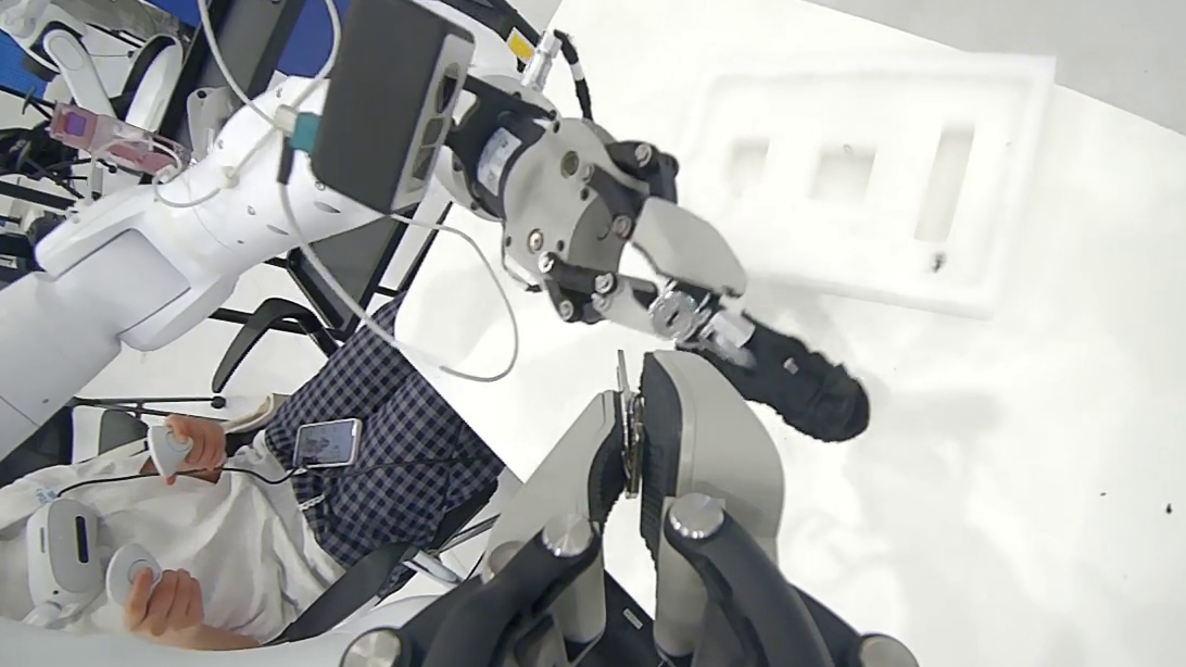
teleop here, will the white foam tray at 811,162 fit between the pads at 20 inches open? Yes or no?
yes
